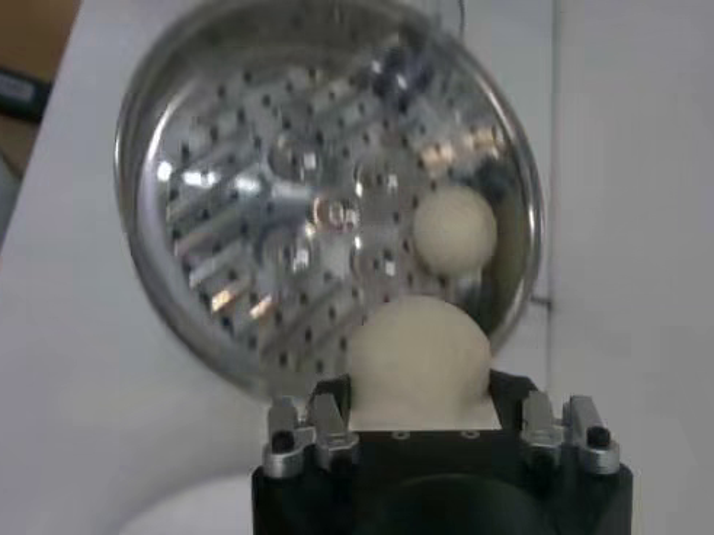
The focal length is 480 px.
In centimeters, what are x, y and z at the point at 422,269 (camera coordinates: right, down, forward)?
(5.5, 0.2, 40.0)

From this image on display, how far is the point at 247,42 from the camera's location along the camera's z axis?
37.7 cm

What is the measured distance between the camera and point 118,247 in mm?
468

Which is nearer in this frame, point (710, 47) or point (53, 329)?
point (53, 329)

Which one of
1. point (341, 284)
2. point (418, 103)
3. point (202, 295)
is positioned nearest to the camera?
point (202, 295)

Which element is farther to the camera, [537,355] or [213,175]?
[537,355]

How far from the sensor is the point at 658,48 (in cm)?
56.6

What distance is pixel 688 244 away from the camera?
475 mm

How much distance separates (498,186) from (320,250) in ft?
0.496

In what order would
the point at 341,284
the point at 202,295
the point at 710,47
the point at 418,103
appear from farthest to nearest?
1. the point at 710,47
2. the point at 418,103
3. the point at 341,284
4. the point at 202,295

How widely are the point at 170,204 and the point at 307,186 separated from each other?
10.0 centimetres

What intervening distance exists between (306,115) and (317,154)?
0.035 meters

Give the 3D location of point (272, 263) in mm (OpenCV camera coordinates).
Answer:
(-62, -3, 363)

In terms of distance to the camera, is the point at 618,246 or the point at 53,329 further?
the point at 618,246

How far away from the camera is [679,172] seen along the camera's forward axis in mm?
504

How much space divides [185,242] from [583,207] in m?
0.513

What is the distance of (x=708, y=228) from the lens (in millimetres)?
457

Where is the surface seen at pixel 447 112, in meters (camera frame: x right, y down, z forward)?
(0.080, -0.136, 0.419)

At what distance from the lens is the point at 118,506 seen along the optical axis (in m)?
0.423

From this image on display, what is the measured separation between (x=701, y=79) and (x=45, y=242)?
0.689 metres

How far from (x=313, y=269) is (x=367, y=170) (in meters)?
0.099

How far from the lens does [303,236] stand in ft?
1.233

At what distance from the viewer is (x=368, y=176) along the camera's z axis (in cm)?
40.6
